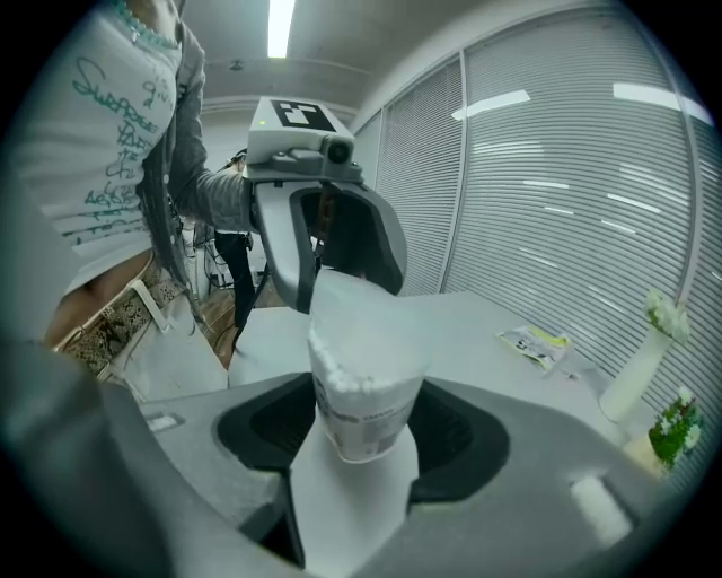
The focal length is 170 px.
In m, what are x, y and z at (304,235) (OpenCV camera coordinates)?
(-0.032, -0.030, 0.087)

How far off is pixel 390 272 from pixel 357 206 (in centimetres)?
7.1

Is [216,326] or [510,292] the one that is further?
[216,326]

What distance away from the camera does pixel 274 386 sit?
64 mm

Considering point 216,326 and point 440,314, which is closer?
point 440,314

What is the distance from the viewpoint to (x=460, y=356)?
1.227 feet

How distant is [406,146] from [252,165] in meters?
1.665

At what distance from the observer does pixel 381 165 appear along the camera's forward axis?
5.161ft

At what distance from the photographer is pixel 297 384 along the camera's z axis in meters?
0.071

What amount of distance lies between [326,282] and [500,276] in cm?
95.5

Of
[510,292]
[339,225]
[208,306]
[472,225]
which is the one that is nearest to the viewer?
[339,225]

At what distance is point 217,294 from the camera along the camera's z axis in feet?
6.529

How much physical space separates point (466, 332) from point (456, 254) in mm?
649

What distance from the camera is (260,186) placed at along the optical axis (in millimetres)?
95

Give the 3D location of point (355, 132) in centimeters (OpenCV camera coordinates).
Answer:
(-11.7, -243.0, 206.2)

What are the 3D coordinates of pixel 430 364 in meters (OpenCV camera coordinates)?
(0.149, 0.164, 0.348)

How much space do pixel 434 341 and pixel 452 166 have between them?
3.552 ft

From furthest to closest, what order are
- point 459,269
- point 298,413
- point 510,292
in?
point 459,269 → point 510,292 → point 298,413

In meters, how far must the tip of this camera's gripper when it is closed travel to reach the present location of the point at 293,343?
0.307

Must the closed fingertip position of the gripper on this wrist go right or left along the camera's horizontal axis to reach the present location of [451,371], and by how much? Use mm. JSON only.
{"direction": "right", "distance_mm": 199}

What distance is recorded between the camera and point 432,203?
3.501 feet

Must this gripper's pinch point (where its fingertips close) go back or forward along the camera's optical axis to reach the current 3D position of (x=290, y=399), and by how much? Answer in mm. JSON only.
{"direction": "back", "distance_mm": 43}

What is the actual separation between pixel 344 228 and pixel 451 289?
1045 millimetres

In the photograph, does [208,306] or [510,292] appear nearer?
[510,292]

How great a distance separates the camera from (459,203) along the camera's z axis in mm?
868

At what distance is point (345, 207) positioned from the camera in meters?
0.136

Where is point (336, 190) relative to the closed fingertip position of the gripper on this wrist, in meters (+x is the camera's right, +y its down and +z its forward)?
(-0.015, -0.135, 0.020)
